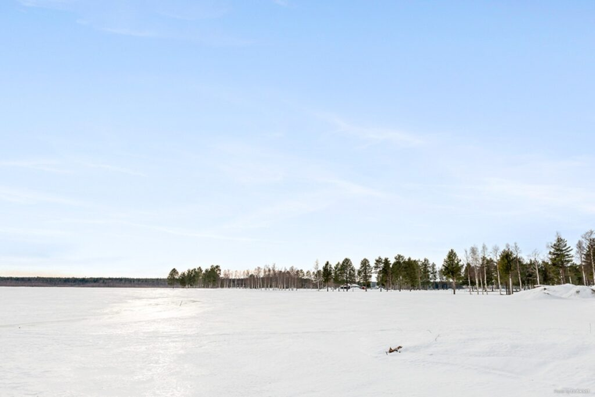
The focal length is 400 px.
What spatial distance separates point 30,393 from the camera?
24.7 ft

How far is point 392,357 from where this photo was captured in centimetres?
1040

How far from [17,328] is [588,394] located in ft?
63.5

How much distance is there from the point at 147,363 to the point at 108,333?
6.02 metres

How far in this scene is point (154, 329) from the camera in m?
16.2

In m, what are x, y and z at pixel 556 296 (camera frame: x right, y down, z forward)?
(34.29, 12.94, 52.47)

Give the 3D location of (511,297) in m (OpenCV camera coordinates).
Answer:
(31.60, 14.54, 58.59)

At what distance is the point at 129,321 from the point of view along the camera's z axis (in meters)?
19.1

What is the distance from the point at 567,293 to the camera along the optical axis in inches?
2046

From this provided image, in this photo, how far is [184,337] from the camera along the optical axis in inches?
555

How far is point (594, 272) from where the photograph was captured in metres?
71.7

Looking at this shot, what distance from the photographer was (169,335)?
14.6 metres

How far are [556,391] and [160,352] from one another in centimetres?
965

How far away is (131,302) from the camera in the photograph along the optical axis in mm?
34969

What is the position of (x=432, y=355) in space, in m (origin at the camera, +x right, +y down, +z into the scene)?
(3.53, 4.09, 10.36)
